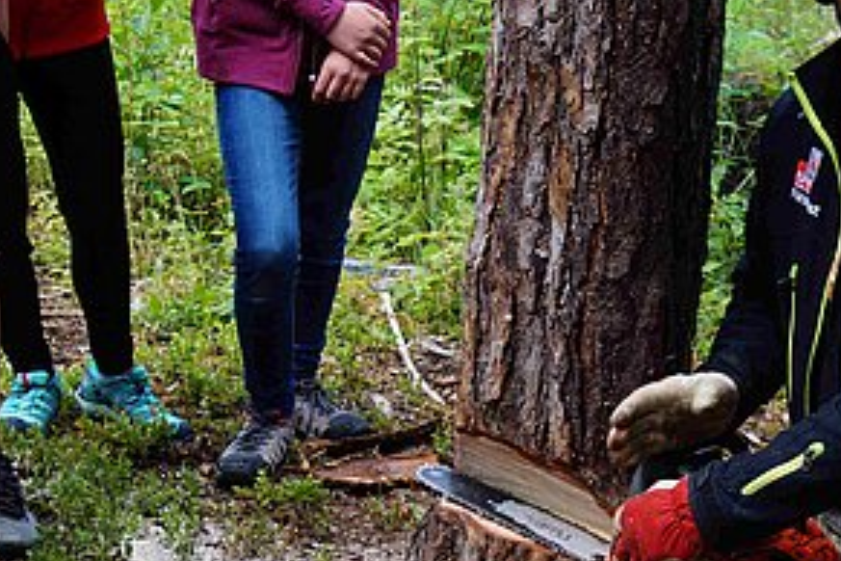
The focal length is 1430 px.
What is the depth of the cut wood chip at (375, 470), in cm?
419.9
